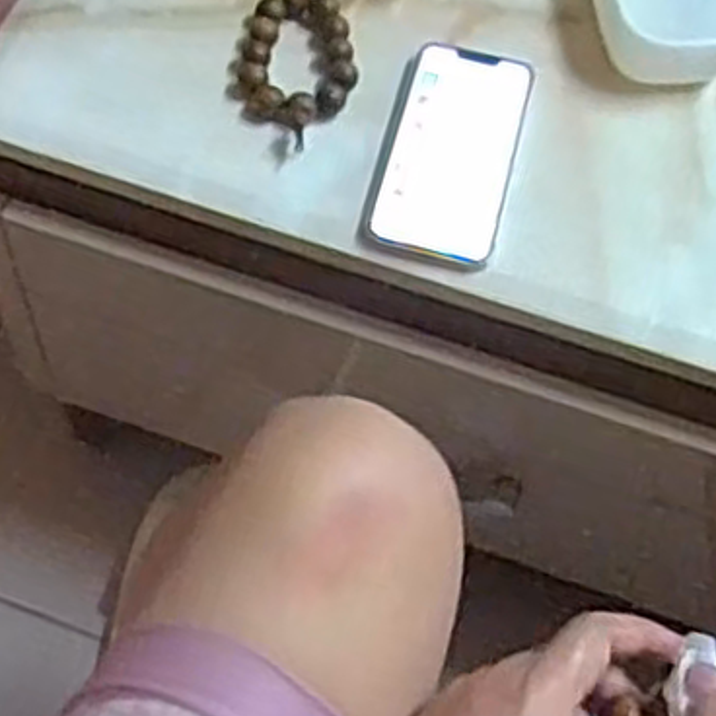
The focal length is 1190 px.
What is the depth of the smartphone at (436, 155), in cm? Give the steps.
Edges: (475, 50), (424, 258)
True span parallel to the image plane: about 12.2 cm
Span in the image = sqrt((475 - 424)^2 + (258 - 50)^2) = 214 px
Distance from the camera = focal length * true span / span in the image = 1190 * 12.2 / 214 = 67.8 cm
